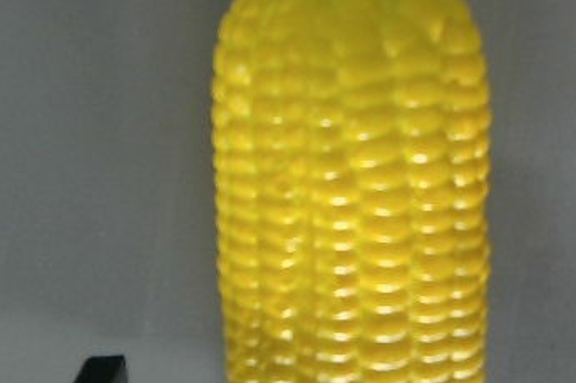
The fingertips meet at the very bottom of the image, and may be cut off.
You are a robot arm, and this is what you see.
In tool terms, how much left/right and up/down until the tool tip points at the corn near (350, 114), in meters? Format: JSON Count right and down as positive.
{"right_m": -0.004, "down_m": -0.058}
